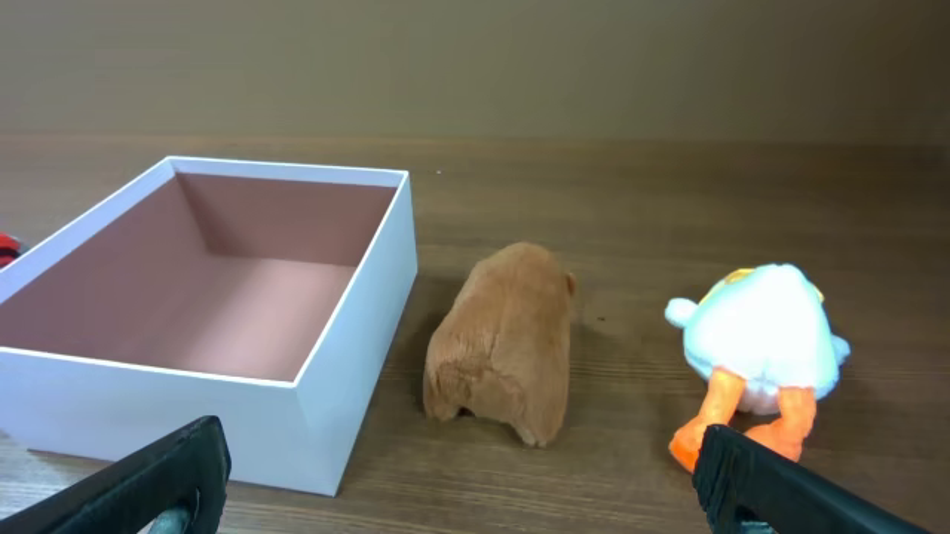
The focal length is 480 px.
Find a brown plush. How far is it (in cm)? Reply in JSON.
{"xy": [496, 358], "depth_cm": 24.1}
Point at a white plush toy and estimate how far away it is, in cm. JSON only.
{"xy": [766, 353], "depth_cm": 25.3}
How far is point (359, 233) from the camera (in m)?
0.38
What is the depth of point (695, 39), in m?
0.54
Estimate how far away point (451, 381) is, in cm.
25.9
